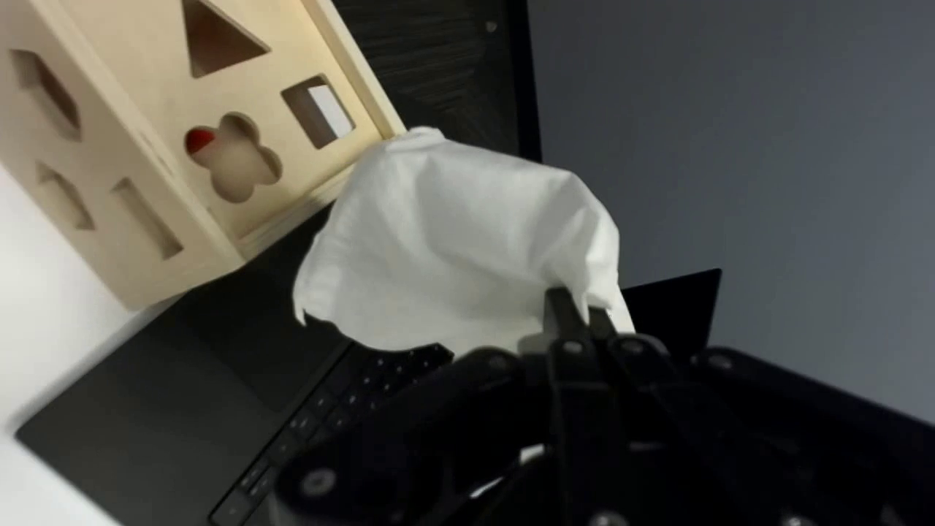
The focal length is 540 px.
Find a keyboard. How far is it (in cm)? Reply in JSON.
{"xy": [371, 373], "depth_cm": 42.5}
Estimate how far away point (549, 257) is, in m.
0.161
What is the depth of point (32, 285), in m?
0.283
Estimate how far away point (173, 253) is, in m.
0.264
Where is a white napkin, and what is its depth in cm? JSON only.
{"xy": [465, 227], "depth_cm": 16.6}
